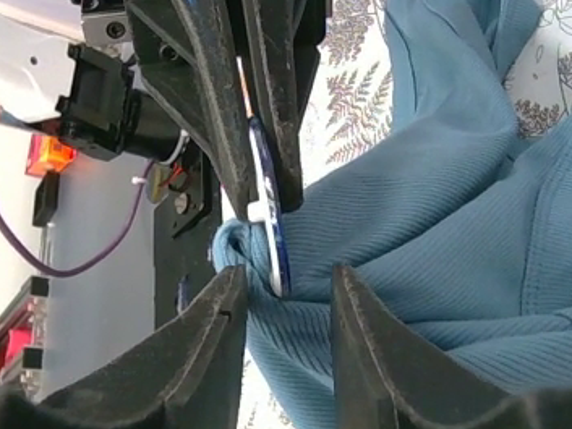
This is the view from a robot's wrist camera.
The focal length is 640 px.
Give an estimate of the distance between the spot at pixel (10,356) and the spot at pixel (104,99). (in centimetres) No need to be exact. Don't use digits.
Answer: Sixty-six centimetres.
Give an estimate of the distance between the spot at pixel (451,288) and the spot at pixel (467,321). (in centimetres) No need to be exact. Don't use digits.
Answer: One centimetre.
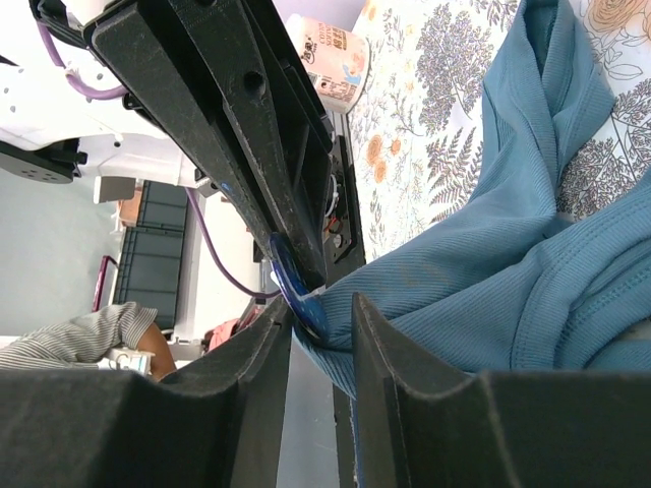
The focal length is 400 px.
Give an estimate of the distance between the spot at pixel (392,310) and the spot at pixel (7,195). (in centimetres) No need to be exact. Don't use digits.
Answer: Two hundred eighty-eight centimetres.
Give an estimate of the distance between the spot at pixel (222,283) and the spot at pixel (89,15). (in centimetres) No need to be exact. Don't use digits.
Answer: Two hundred forty-six centimetres.
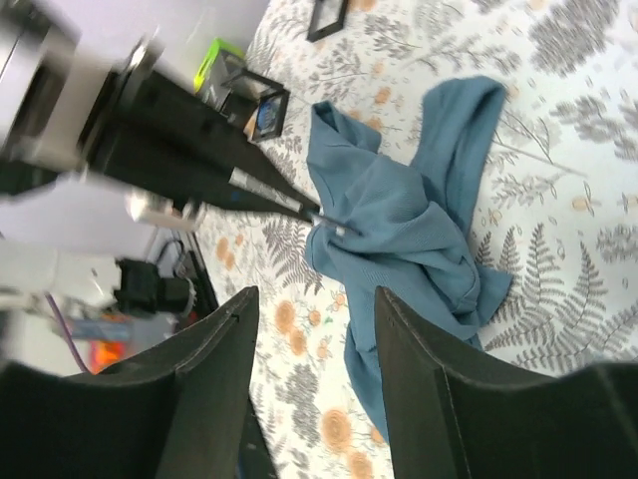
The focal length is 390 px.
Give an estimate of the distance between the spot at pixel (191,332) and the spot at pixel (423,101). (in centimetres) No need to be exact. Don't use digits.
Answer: Thirty-two centimetres.
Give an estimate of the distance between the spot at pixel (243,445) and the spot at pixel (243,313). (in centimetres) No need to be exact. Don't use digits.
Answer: Forty-five centimetres.
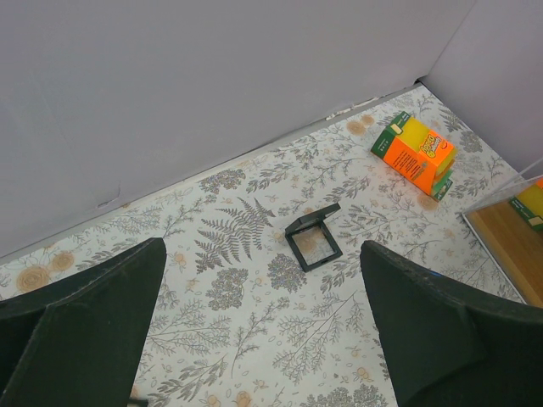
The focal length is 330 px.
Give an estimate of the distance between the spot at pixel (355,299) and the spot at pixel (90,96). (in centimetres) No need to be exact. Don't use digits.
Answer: Thirty-nine centimetres.
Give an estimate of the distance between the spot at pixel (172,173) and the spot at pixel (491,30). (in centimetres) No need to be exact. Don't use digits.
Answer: Fifty-nine centimetres.
